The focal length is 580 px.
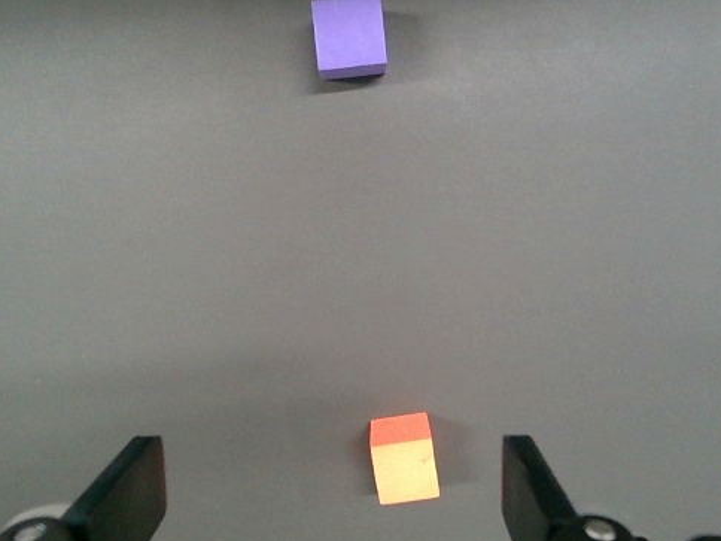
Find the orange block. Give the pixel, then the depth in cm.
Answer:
[405, 458], 57.7 cm

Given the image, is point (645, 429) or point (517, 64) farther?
point (645, 429)

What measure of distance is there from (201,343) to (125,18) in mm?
337

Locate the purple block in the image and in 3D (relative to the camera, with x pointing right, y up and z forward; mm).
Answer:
[349,35], at (-10, 211, 508)

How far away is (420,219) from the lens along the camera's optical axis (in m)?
0.587

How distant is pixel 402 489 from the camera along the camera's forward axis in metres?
0.583

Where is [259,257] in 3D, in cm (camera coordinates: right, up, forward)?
(-10.4, 1.4, 59.8)

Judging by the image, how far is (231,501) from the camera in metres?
0.650

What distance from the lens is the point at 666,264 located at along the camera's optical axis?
1.934ft

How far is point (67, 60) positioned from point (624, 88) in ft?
1.817

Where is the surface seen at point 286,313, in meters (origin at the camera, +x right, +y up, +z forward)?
(-0.078, -0.045, 0.609)

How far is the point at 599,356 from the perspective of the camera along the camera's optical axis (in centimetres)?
60.9

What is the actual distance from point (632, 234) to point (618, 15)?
21.5 centimetres

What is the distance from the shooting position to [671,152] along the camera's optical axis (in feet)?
1.866

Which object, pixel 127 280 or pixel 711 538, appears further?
pixel 127 280

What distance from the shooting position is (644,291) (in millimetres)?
595

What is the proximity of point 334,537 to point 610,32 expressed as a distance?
0.606 m

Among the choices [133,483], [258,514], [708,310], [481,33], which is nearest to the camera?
[133,483]

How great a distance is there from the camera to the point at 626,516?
642 millimetres
